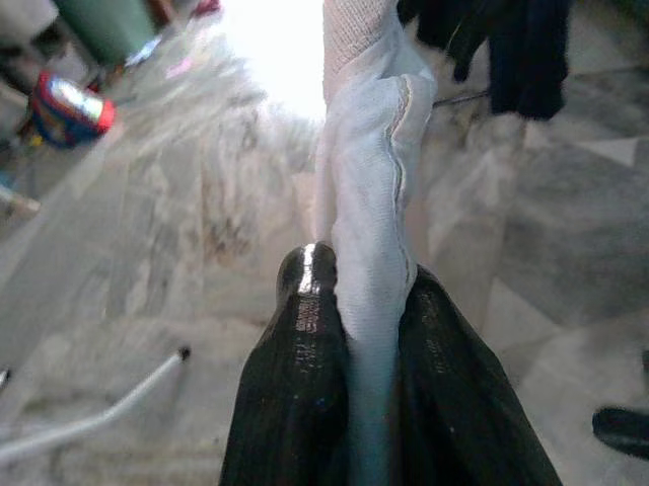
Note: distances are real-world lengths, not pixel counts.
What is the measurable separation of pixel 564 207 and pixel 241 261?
0.79m

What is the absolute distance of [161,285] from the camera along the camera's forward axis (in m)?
1.10

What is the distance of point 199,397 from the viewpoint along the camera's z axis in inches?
34.76

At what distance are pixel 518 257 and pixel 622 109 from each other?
1.709 feet

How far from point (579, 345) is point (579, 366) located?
1.64 inches

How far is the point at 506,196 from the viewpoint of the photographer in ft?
3.31

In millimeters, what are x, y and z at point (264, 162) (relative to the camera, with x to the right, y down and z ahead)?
(-211, -245, 1314)

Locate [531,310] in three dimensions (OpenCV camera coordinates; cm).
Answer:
(41.6, 14.8, 84.9)

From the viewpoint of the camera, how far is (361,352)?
6.3 centimetres

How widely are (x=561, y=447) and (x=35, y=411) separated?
1.12 meters

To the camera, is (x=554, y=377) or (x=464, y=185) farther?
(x=464, y=185)

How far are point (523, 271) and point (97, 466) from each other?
99.5 centimetres

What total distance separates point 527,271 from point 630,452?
362mm

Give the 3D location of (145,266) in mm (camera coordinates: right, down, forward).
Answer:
(-526, 79, 1166)

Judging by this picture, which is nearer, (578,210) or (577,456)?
(577,456)

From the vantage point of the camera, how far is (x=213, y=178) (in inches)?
52.36

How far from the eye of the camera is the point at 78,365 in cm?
101.3

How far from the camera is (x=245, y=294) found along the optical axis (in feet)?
3.32

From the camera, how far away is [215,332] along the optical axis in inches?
38.04

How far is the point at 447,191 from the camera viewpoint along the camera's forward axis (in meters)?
1.07

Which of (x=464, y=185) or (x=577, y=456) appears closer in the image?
(x=577, y=456)
